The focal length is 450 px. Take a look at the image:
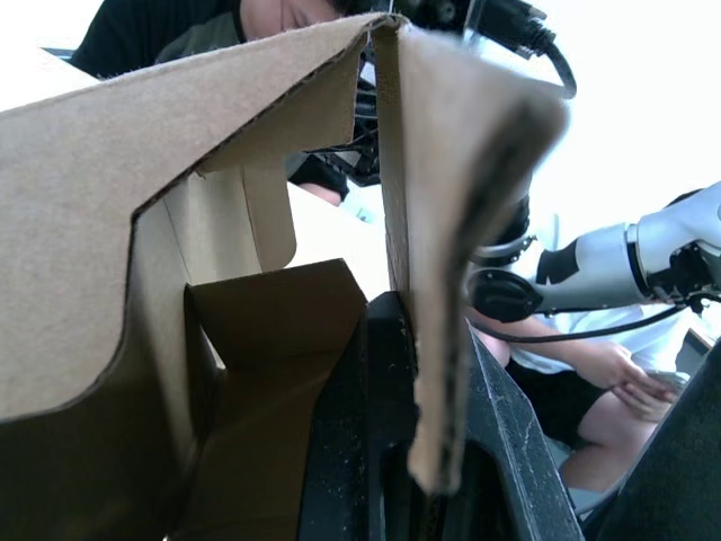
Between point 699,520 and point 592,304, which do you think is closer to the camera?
point 699,520

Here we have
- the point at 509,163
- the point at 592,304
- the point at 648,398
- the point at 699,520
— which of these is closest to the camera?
the point at 509,163

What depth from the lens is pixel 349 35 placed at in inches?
2.33

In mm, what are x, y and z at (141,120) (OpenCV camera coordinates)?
(-27, -18, 53)

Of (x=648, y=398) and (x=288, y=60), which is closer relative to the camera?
(x=288, y=60)

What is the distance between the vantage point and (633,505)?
0.260 meters

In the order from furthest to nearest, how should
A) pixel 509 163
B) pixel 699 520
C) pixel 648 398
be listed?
pixel 648 398
pixel 699 520
pixel 509 163

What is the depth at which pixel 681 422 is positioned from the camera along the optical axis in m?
0.252

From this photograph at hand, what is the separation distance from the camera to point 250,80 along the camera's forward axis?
5.5cm

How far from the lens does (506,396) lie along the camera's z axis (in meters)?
0.068

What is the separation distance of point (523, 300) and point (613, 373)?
613mm

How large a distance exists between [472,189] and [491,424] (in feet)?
0.112

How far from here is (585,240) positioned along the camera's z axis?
35.1cm

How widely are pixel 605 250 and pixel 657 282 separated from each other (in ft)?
0.135

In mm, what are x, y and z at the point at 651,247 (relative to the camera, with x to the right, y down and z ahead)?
(207, -16, 311)

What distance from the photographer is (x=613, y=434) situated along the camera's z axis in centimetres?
88.3

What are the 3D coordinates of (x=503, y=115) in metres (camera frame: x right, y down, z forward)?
(0.017, -0.018, 0.051)

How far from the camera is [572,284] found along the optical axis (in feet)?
1.154

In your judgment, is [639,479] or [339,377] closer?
[339,377]

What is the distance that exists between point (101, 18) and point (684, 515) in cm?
106.6

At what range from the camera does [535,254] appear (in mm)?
378

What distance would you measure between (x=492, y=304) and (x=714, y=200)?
0.567 ft

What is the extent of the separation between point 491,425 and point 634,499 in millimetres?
270
